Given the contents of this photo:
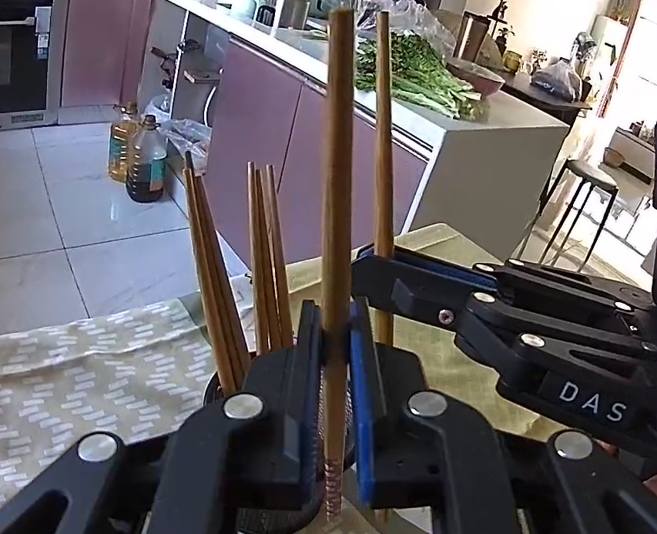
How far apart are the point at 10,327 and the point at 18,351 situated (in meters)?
1.039

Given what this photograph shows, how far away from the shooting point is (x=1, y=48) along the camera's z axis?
1.591 m

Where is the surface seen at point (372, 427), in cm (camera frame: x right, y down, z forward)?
(0.7, 2.8, 7.9)

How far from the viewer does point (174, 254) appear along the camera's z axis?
1.564 metres

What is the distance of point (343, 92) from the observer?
0.100m

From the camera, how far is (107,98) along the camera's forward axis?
210.9 centimetres

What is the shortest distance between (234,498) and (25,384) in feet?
0.990

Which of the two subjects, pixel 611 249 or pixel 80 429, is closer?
pixel 80 429

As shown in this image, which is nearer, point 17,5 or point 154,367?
point 154,367

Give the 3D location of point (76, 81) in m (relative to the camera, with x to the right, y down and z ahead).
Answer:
(-1.237, -0.857, 1.942)

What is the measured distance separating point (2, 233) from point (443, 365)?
1550 millimetres

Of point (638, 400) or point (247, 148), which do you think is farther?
point (247, 148)

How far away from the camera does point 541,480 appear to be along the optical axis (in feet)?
0.224

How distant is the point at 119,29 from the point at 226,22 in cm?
107.7

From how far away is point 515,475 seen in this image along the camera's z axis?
71 mm

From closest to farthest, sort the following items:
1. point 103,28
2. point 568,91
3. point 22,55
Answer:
point 22,55 < point 103,28 < point 568,91

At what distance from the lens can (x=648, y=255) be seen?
3.338m

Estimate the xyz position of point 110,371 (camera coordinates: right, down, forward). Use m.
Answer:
(-0.162, 0.083, 0.326)

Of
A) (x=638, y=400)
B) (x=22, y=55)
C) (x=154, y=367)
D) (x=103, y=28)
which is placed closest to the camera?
(x=638, y=400)

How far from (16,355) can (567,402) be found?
13.76 inches

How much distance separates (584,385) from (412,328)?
348 mm

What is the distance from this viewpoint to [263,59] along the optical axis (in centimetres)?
114.2

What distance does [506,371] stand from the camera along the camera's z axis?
12.6cm
